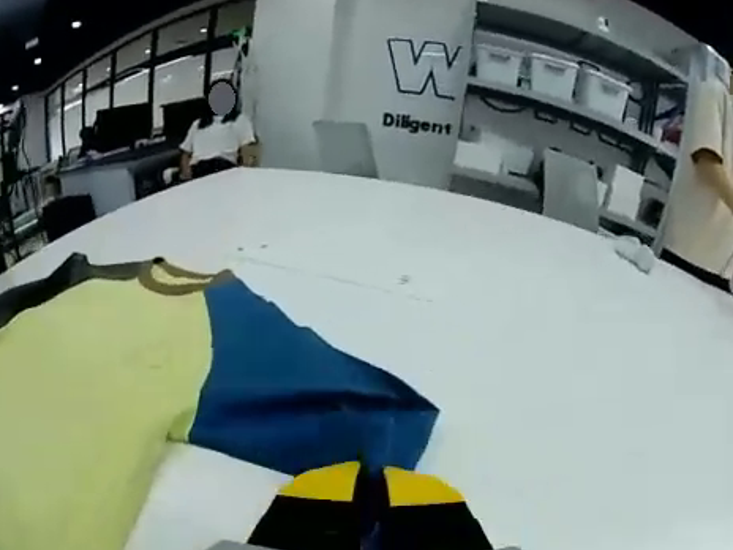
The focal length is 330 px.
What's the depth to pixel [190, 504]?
0.14 meters.

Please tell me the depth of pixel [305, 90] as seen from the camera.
2.18 meters.

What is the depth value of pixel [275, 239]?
0.49 meters.

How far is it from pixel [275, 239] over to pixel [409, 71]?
2.33 meters.

